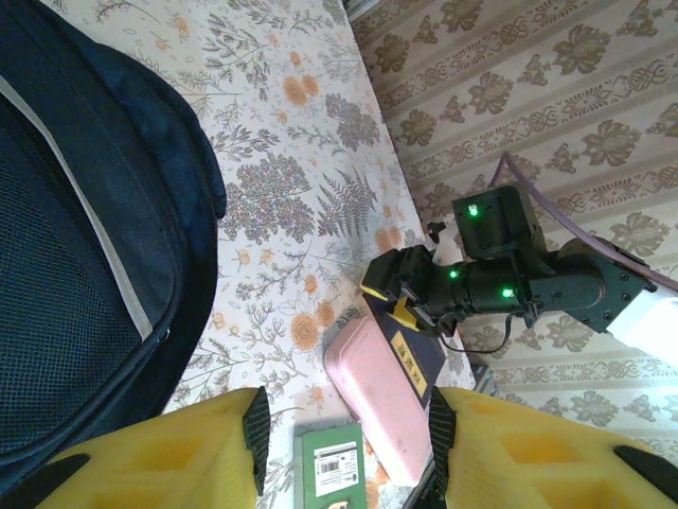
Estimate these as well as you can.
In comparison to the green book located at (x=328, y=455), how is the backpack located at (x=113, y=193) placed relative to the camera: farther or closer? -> closer
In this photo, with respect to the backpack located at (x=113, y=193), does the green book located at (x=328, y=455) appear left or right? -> right
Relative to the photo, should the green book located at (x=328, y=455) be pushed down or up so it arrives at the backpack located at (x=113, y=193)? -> up
